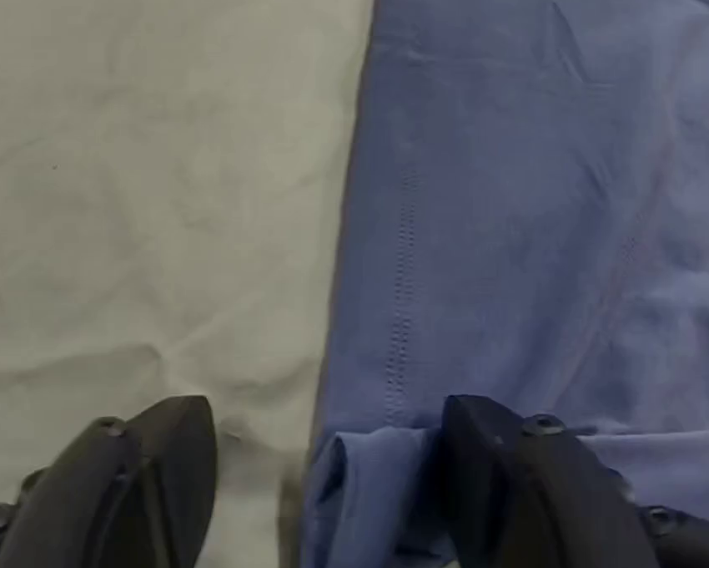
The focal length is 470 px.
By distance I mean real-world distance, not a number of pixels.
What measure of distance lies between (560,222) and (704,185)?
9.2cm

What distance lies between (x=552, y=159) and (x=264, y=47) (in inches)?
4.57

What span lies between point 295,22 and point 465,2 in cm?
8.2

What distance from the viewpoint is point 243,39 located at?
6.33 inches

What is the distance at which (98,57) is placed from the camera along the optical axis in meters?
0.15

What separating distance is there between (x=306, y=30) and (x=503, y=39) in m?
0.09

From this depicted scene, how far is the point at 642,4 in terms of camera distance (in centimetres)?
20.5

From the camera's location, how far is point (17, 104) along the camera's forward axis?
0.14m

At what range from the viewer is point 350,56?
0.16 metres

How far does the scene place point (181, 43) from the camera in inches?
6.19

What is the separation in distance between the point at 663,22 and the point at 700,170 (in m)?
0.09

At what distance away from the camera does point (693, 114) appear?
0.17 meters

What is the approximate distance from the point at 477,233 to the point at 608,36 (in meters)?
0.13

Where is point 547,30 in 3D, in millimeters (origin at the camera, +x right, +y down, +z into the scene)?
(92, -113, 186)

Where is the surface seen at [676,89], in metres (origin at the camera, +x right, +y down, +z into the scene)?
(0.154, -0.083, 0.177)

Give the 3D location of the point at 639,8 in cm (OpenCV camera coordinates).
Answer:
(16.4, -14.5, 20.2)

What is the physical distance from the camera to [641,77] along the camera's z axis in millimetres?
178

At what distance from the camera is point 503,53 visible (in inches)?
6.96
